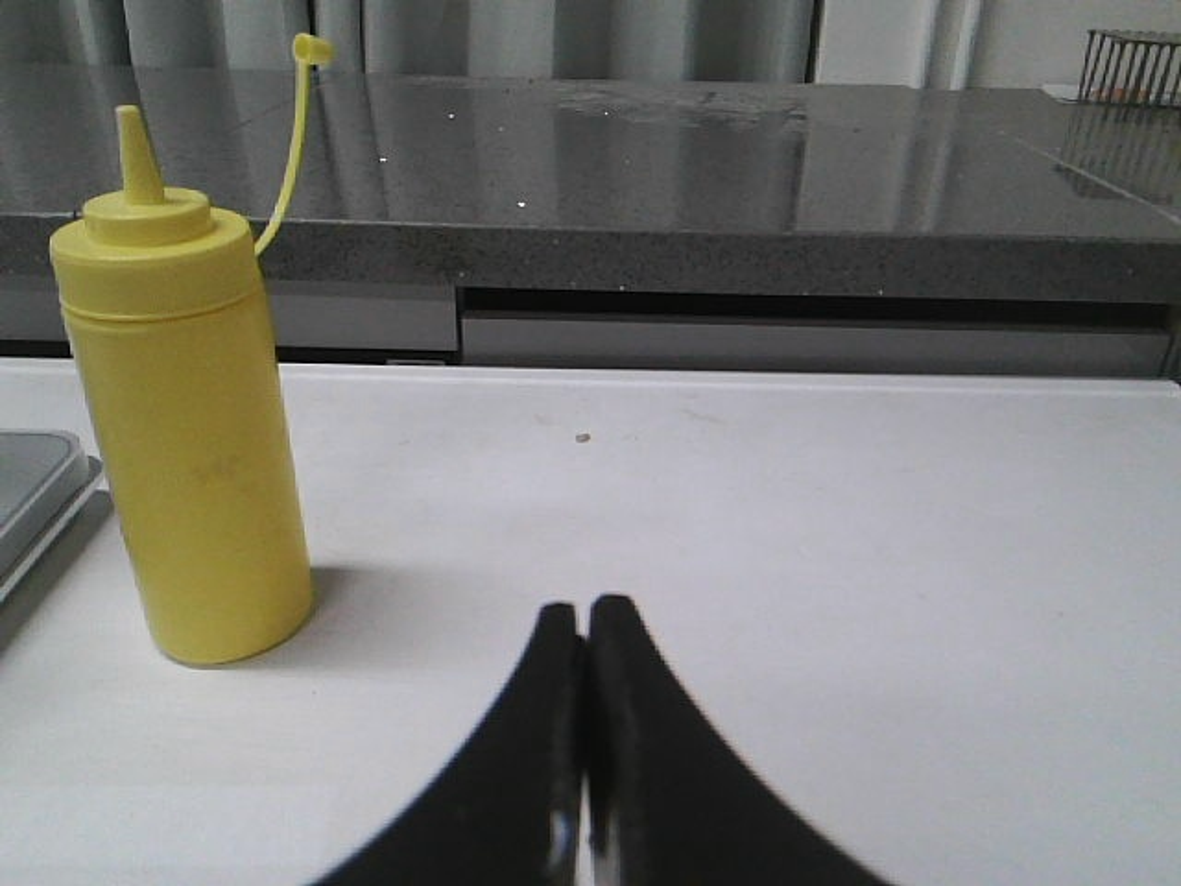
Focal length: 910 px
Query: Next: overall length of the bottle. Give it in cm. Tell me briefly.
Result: Maybe 19.9 centimeters.
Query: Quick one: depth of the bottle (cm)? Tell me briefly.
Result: It's about 28.5 centimeters away.
